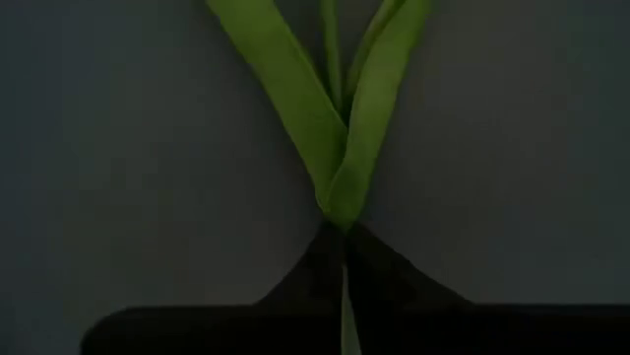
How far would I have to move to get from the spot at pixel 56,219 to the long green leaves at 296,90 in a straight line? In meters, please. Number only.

0.092

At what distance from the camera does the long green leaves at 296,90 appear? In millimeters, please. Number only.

95

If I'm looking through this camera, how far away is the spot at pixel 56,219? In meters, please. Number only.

0.107

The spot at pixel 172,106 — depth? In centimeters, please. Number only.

9.8

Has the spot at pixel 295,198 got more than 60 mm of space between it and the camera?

yes

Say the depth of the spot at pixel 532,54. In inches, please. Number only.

3.8

